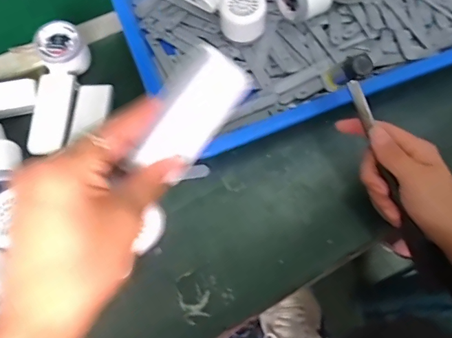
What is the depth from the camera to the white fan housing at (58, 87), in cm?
50.6
